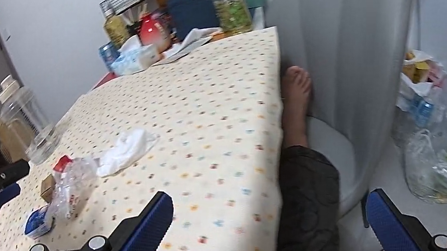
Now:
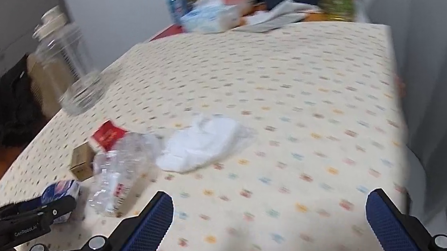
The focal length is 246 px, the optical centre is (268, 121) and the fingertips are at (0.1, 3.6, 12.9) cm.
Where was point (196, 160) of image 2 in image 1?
[119, 163]
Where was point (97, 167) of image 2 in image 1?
[57, 187]
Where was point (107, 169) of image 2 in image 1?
[62, 186]
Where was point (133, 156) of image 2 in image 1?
[79, 174]
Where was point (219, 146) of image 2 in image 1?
[133, 149]
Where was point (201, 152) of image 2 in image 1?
[122, 156]
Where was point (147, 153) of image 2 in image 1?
[89, 168]
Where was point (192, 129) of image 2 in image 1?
[117, 143]
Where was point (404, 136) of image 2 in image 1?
[273, 109]
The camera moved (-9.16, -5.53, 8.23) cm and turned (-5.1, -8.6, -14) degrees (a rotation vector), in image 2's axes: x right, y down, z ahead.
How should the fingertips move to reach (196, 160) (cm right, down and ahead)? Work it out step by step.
In image 1: (119, 163)
Lens distortion: large, but it mostly cancels out here
Corrected for the turn = (119, 163) rotated by (5.1, 8.6, 14) degrees = (163, 109)
Disparity in y = 109 - 160 = -51 px
Pixels from centre = 109 - 121 = -12 px
Depth = (focal length * move down - pixels from centre * move ahead) / disparity = (246 * (-5.53) - (-12) * 8.23) / (-51) = (-1360.38 - (-98.76)) / (-51) = -1261.62 / (-51) = 24.7 cm
Right of the camera: about -7.5 cm
Down from the camera: about 4.0 cm
Offset = (right, down, depth) - fingertips = (-7.5, 4.0, 24.7) - (0.1, 3.6, 12.9) = (-7.6, 0.4, 11.8) cm
Between the fingers? no
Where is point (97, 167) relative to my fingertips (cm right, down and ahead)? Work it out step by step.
In image 1: (57, 187)
Lens distortion: too large to triangulate
Depth by eye: about 23.5 cm
Right of the camera: about -20.2 cm
Down from the camera: about 5.4 cm
Offset = (right, down, depth) - fingertips = (-20.2, 5.4, 23.5) - (0.1, 3.6, 12.9) = (-20.3, 1.8, 10.6) cm
Between the fingers? no
